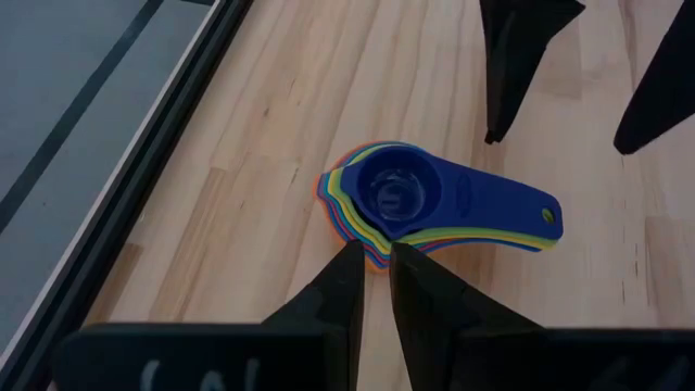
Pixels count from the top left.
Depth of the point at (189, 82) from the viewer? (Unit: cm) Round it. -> It's about 31 cm away.
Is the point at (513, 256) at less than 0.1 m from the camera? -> Nope.
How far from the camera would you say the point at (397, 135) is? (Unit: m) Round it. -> Somewhere near 0.30 m.
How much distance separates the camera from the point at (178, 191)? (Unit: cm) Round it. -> It's roughly 28 cm from the lens.
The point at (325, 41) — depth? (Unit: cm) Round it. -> Approximately 35 cm.
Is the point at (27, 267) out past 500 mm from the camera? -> Yep.
